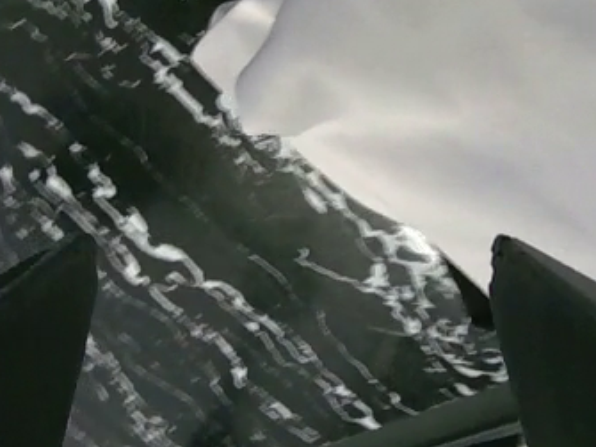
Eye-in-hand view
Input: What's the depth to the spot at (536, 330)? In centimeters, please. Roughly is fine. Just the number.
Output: 12
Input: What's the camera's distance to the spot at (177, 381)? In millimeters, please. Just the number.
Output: 541
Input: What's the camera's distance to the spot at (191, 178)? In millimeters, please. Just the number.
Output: 392
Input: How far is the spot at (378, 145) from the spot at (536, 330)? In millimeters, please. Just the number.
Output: 105
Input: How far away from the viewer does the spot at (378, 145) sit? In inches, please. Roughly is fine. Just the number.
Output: 9
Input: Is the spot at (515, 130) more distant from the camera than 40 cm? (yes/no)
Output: No.
